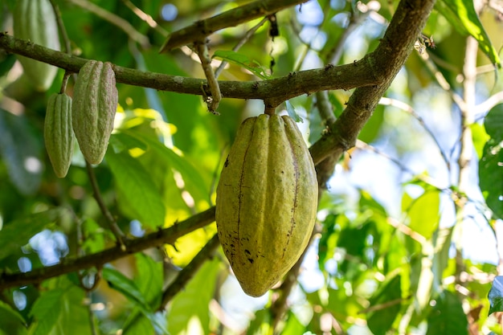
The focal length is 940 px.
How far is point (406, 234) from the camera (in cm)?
137.1
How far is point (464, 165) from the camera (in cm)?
137.9
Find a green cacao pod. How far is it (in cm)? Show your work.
Pixel: (266, 201)
Endpoints: (258, 296), (274, 116)
Apparent span = sqrt((274 - 258)^2 + (296 - 116)^2) = 181 px
Actual span ≈ 16.9 cm
Depth = focal length * actual span / apparent span = 940 * 16.9 / 181 = 87.8 cm
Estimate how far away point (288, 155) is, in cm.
88.7
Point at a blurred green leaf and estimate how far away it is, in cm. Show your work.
Pixel: (178, 166)
Endpoints: (124, 131), (208, 195)
Apparent span = sqrt((208 - 124)^2 + (195 - 131)^2) = 106 px
Actual span ≈ 13.8 cm
Depth = focal length * actual span / apparent span = 940 * 13.8 / 106 = 122.4 cm
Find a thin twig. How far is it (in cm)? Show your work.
Pixel: (104, 207)
Endpoints: (86, 161), (124, 251)
Apparent span = sqrt((124 - 86)^2 + (251 - 161)^2) = 98 px
Actual span ≈ 12.0 cm
Depth = focal length * actual span / apparent span = 940 * 12.0 / 98 = 115.1 cm
